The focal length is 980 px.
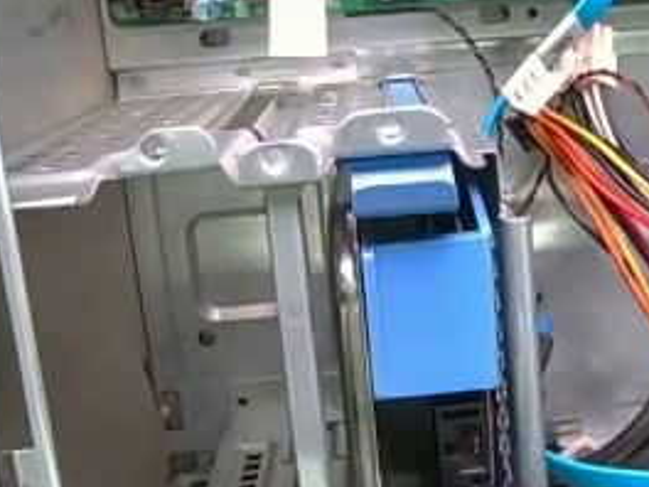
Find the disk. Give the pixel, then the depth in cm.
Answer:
(421, 301), 15.9 cm

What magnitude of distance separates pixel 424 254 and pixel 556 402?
192mm

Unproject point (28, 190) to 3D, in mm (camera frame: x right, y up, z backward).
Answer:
(-47, 9, -161)

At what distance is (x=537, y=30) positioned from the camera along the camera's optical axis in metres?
0.294

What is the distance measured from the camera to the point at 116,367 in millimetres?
283

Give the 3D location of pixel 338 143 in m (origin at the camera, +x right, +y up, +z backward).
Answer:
(0.002, 0.016, -0.152)

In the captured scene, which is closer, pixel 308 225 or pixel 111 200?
pixel 308 225

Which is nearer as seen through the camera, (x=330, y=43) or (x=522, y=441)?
(x=522, y=441)

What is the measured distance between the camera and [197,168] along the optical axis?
0.504 feet

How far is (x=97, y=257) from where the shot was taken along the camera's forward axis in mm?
278

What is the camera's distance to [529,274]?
16.7cm

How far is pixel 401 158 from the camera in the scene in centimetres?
15.2

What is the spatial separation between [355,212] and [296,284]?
18mm

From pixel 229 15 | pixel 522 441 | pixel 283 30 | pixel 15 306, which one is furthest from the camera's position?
pixel 229 15

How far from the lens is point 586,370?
12.88 inches

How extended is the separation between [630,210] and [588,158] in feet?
0.070

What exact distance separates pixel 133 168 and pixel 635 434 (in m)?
0.164

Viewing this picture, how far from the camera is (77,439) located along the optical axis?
23.9 cm
